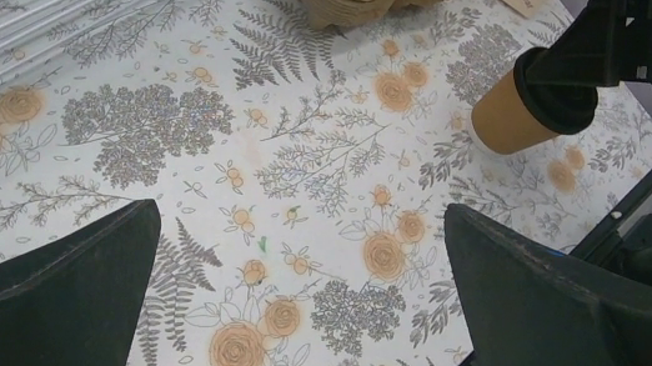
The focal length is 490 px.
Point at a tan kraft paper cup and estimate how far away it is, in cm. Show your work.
Position in the image: (518, 115)
Edges: (499, 81), (556, 135)
Apparent size = √((556 - 499)² + (135 - 81)²) = 79 px
Physical size ≈ 7.2 cm
Depth = focal length × physical size / apparent size = 490 × 7.2 / 79 = 44.7 cm
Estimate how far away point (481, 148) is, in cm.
51.6
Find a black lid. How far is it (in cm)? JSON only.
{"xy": [566, 109], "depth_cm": 43.2}
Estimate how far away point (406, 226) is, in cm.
44.1
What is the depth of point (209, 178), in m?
0.390
